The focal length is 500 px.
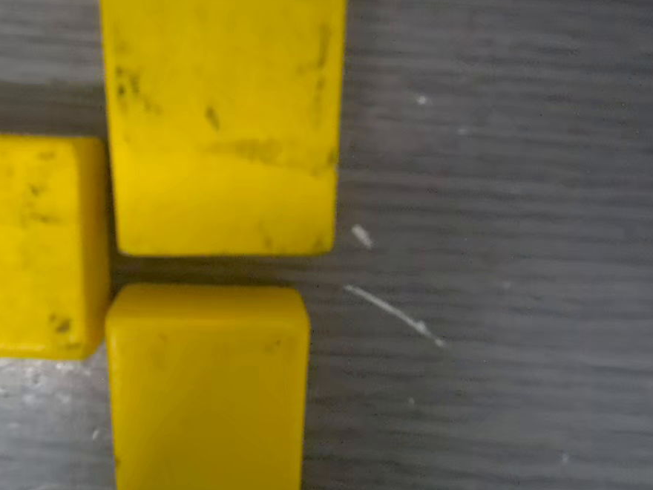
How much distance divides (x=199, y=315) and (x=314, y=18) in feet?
0.12

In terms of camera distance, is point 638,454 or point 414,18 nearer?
point 414,18

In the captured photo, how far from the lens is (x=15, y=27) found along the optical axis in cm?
6.6

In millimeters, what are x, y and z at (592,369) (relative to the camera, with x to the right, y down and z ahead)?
(44, 20, 92)

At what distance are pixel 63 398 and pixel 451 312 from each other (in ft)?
0.22

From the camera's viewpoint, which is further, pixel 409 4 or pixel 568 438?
pixel 568 438

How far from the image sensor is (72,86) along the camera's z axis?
6.9 centimetres

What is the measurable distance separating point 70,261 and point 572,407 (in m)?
0.09

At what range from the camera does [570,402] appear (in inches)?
3.66

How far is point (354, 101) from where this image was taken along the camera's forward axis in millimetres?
76

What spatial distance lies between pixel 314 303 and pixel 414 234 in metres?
0.02

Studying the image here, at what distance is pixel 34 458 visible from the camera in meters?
0.08

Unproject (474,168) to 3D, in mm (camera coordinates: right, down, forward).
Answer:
(21, -10, 81)

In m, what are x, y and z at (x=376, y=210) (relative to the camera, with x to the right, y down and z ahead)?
(0.007, -0.005, 0.080)

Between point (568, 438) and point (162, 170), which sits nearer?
point (162, 170)

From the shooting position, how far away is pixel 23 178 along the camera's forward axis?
5.8 centimetres

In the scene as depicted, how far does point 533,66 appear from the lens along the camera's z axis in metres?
0.08

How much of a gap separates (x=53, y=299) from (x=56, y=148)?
18mm

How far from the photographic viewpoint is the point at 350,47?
0.07m

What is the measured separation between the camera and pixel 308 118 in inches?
2.49

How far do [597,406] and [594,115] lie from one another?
1.80 inches
